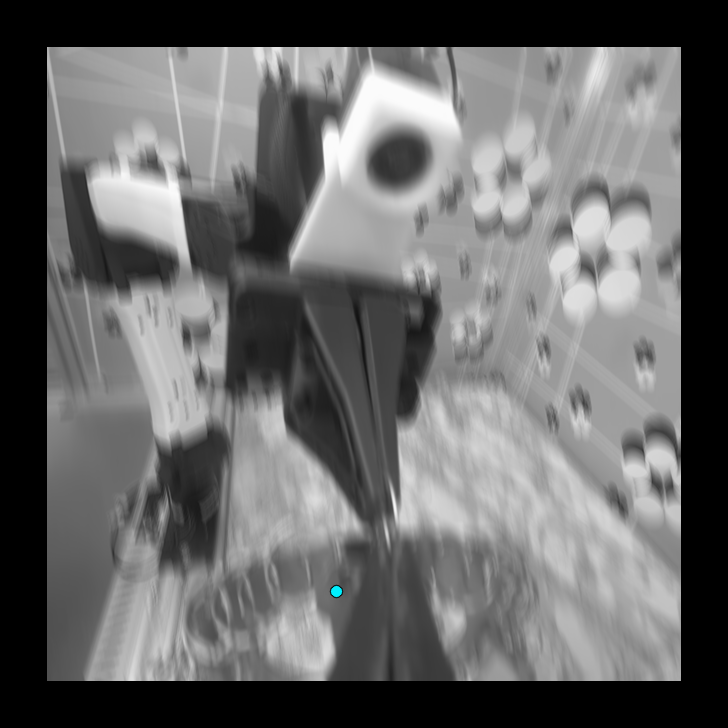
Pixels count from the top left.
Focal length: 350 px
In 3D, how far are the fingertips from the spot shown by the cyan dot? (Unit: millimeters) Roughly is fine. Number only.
25
